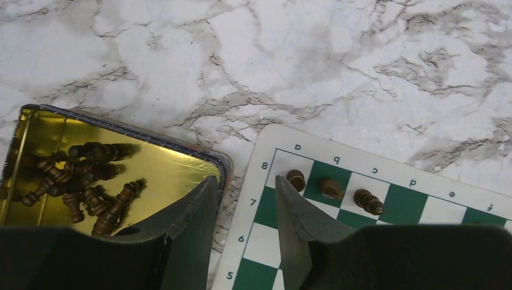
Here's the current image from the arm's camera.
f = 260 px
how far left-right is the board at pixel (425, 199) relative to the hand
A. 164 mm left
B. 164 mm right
B.
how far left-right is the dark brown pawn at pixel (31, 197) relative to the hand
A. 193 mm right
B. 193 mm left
B.
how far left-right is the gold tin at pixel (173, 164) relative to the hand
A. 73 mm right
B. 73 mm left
B.
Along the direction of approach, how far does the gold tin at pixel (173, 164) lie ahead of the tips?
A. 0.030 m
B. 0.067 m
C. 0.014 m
B.
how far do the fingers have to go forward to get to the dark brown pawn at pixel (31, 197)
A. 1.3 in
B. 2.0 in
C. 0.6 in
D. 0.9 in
A.
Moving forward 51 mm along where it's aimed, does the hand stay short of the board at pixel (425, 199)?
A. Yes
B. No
B.
